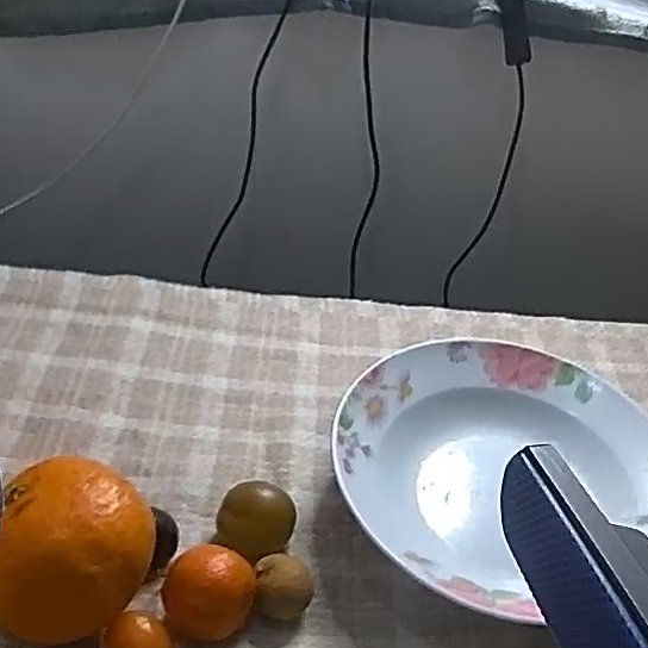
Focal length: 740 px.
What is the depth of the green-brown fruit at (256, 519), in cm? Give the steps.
Actual size ≈ 3.3 cm
Edge pixels: (221, 502), (291, 537)
Size in the image = √((291 - 221)² + (537 - 502)²) = 78 px
Depth = focal length × actual size / size in the image = 740 × 3.3 / 78 = 31.3 cm
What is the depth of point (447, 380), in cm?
37.3
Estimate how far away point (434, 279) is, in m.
0.609
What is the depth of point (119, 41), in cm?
52.9
